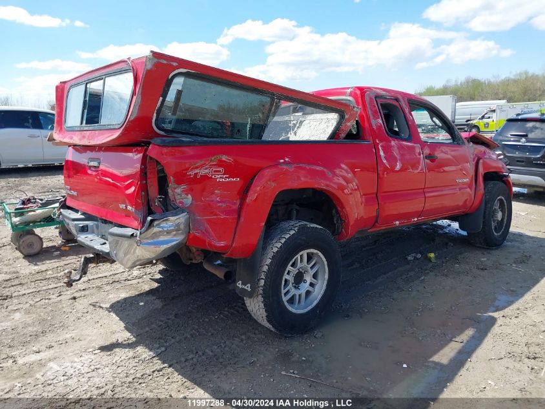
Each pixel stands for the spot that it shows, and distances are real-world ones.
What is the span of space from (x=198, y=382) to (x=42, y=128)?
35.7 ft

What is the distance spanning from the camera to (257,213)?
298 cm

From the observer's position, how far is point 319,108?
3.64 meters

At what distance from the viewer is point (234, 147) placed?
2867mm

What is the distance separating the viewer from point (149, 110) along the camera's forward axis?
2.74m

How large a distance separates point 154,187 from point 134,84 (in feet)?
2.28

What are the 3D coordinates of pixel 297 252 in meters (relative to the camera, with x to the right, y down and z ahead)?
(0.20, 0.38, 3.26)

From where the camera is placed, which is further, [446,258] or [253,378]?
[446,258]

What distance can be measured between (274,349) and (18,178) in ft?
33.8

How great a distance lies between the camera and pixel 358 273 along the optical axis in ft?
15.6

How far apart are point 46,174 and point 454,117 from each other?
2991cm

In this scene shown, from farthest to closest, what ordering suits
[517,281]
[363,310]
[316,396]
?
[517,281]
[363,310]
[316,396]

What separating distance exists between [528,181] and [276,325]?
317 inches

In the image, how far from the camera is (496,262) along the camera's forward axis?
5.21 meters

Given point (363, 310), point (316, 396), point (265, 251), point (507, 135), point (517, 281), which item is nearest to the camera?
point (316, 396)

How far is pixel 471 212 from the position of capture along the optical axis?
18.0 feet

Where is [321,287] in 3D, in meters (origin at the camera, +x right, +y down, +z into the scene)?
(0.43, 0.72, 3.54)

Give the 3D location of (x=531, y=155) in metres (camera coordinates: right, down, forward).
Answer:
(5.67, -1.08, 8.91)

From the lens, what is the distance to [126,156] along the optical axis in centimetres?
290

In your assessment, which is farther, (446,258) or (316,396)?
(446,258)

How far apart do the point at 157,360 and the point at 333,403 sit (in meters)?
1.33

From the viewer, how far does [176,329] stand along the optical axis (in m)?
3.46
